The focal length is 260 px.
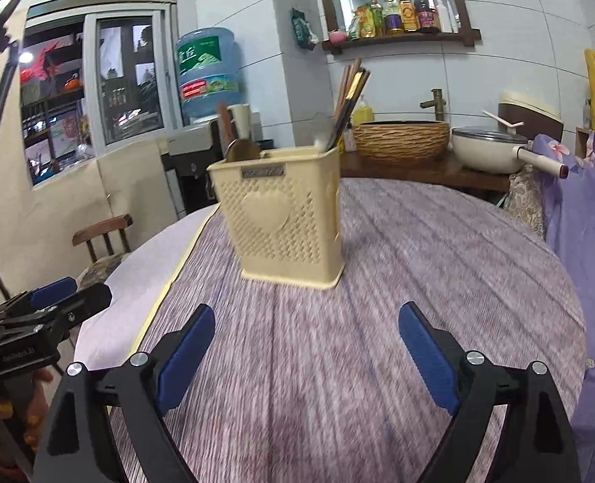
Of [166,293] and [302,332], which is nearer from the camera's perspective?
[302,332]

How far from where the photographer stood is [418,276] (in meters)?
0.285

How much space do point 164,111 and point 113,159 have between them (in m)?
0.342

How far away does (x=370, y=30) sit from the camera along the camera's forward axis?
2.688 ft

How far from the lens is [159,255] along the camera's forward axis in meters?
0.442

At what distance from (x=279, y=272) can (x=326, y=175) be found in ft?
0.444

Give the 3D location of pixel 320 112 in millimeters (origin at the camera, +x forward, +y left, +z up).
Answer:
(1092, -104, 604)

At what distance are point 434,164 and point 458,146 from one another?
119 mm

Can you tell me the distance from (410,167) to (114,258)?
103.2cm

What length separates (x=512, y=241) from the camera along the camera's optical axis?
300 millimetres

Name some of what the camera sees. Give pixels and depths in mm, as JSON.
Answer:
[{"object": "chopsticks", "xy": [346, 85], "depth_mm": 235}, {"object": "wooden spoon", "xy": [242, 148], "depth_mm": 295}, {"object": "wicker basin", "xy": [402, 138], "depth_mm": 722}, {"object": "white pot", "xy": [489, 148], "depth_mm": 546}]

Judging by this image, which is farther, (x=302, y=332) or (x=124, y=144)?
(x=124, y=144)

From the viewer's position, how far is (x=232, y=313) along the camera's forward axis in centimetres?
28.0

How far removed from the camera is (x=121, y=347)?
0.234 metres

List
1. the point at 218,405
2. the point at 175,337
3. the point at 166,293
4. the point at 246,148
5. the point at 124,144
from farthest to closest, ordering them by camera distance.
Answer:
the point at 124,144 → the point at 166,293 → the point at 246,148 → the point at 218,405 → the point at 175,337

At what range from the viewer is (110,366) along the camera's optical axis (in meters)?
0.206

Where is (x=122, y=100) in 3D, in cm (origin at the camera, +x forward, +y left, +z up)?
(81.7, 78.7, 61.5)

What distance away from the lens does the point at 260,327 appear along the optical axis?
0.836 ft
